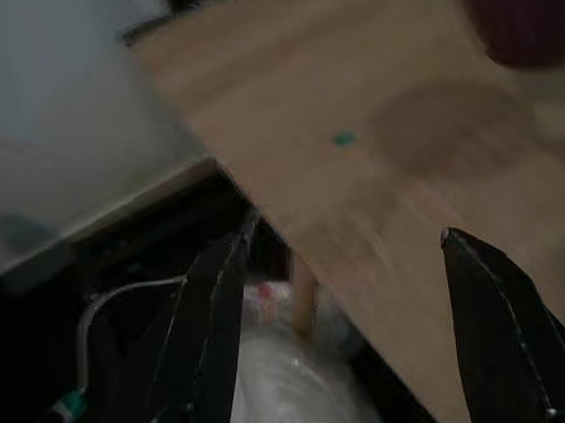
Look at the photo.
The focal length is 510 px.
Distance between point (301, 247) and point (532, 15) please
Use cm. Round it.
=> 17
Is it the case that point (484, 165) is closer to the camera than point (532, 15)? Write 1 for yes and 0 for no.
=> 0
I need to know: is point (543, 192) over 60cm from the camera? Write 1 for yes and 0 for no.
=> 0
Distance from camera: which is greater, point (301, 247) or point (559, 382)?
=> point (301, 247)
Give the depth of point (349, 267) relative to the camera. Use cm. Round it.
=> 27
